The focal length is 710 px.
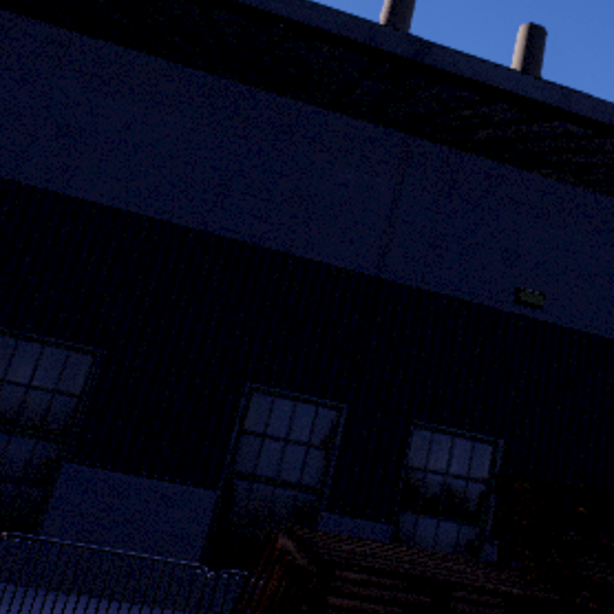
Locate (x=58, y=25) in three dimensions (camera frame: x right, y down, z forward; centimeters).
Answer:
(-357, -423, 1075)

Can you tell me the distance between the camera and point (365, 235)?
11.1m

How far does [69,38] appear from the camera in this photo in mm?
11065

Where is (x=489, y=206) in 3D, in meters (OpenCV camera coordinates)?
(3.11, -1.73, 11.43)

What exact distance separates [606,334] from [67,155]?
8873 millimetres

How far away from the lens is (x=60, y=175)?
1072 centimetres

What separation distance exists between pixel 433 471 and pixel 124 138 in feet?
22.4

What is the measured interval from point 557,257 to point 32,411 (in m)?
8.19

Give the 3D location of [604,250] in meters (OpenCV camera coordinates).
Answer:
(5.18, -1.00, 11.55)

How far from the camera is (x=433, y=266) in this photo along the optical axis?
1115 cm

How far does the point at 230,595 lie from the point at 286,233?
505cm

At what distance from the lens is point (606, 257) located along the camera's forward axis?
1153 centimetres

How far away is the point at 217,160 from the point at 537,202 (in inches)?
210

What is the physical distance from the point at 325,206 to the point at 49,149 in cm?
407

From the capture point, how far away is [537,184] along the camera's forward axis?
38.1 ft

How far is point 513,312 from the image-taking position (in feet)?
36.7

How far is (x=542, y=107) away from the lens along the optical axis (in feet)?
16.7

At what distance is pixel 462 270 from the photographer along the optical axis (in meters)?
11.2
